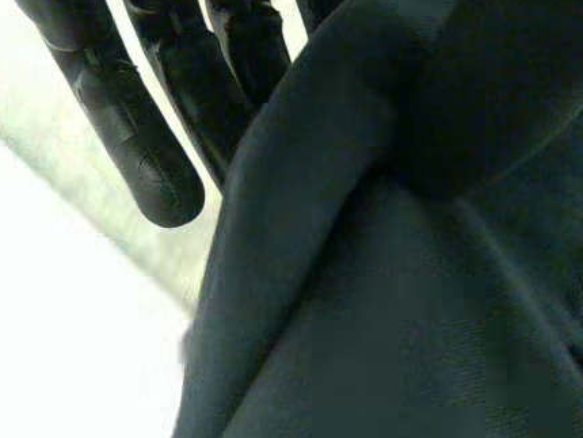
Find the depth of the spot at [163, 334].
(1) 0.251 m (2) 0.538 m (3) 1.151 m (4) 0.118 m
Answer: (2) 0.538 m
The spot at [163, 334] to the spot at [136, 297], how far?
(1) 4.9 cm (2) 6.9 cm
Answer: (1) 4.9 cm
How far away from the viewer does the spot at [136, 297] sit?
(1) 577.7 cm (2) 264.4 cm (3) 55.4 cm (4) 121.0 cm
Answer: (3) 55.4 cm
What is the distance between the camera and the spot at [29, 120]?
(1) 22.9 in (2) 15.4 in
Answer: (1) 22.9 in
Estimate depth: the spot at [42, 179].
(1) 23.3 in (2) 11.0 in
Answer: (1) 23.3 in
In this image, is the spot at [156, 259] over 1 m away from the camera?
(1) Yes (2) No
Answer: (2) No
